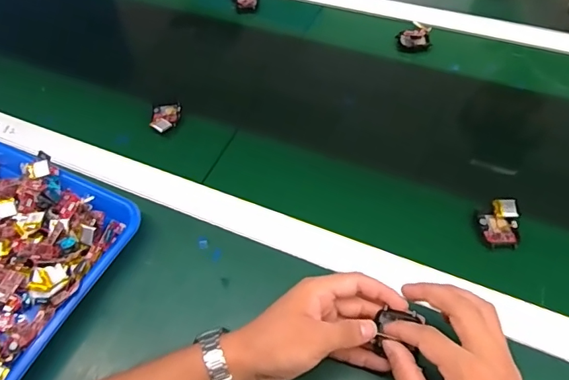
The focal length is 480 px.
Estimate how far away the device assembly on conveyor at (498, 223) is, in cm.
48.9
